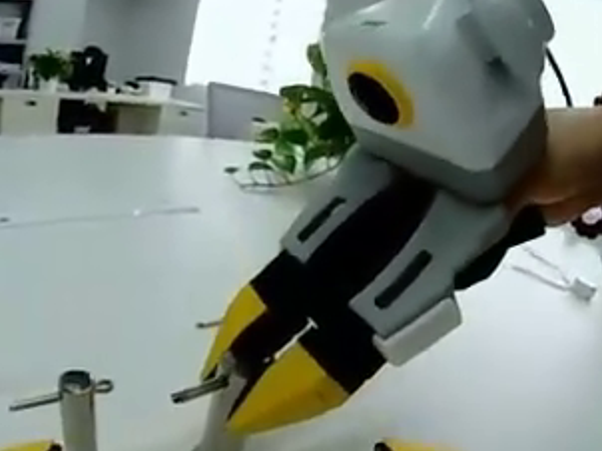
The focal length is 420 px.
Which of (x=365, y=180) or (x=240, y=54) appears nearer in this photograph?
(x=365, y=180)

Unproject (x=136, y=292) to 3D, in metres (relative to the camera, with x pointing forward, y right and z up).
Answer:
(0.307, -0.127, -0.052)

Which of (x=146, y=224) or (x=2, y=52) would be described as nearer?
(x=146, y=224)

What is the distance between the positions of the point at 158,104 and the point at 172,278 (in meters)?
3.300

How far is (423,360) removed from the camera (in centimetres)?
32.4

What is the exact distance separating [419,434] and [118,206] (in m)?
0.425

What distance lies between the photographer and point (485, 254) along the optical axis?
0.141m

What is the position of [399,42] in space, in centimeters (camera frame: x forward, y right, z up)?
(11.5, 3.1, 5.3)

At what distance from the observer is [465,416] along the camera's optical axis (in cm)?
26.3

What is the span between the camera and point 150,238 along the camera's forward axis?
1.362 ft

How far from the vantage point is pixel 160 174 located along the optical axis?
2.278 ft

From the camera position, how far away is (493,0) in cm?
10.2

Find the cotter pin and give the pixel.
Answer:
(200, 390)

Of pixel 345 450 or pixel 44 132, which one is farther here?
pixel 44 132

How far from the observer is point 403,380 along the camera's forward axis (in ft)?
0.948

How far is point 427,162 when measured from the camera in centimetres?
14.6

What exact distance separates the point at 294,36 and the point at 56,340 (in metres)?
3.655

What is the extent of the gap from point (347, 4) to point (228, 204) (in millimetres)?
2910
